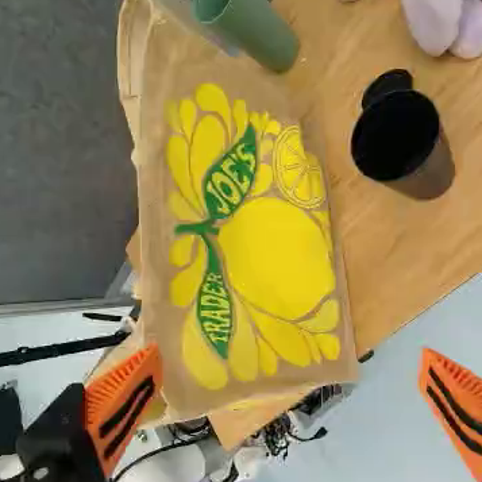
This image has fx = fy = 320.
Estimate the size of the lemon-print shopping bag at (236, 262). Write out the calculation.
Physical size ≈ 38.6 cm
Endpoints: (205, 41), (256, 396)
Size in pixels = √((256 - 205)² + (396 - 41)²) = 359 px
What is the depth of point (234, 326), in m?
0.381
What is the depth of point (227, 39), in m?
0.492
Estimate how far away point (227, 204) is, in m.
0.412
